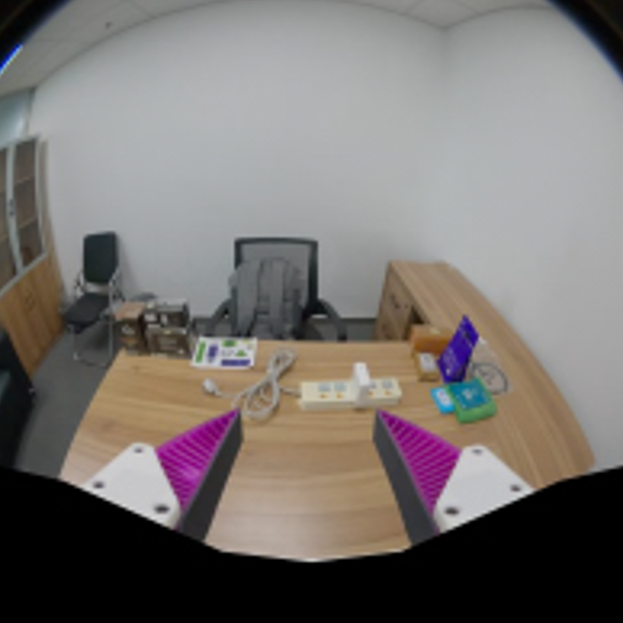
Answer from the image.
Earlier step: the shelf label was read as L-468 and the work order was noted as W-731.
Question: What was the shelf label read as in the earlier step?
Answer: The shelf label was read as L-468.

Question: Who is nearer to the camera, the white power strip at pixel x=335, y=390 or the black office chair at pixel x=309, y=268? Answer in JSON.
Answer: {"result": "white power strip"}

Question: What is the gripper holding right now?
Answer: The gripper isn't holding anything.

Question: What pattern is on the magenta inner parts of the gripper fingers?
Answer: Ridges

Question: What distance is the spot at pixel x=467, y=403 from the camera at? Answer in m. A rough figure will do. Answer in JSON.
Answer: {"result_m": 0.7}

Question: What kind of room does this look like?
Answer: An office

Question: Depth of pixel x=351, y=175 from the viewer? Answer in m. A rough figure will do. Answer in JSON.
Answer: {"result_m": 1.6}

